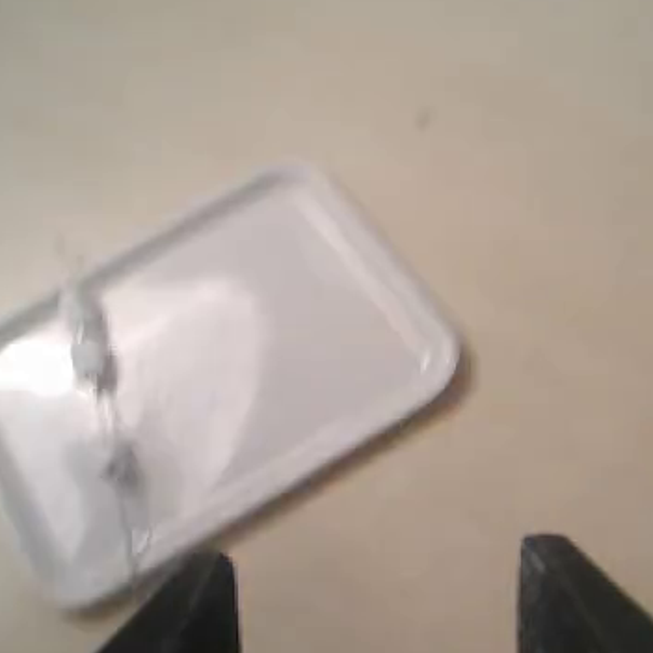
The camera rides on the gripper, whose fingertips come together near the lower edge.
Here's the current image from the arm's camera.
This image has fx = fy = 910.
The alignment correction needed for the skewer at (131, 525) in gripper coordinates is 12 cm to the left and 17 cm down.
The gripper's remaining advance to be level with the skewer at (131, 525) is 32 cm.
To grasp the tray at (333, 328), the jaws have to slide left.
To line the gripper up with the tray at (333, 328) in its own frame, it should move 2 cm to the left and 8 cm down.
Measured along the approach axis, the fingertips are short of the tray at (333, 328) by 38 cm.
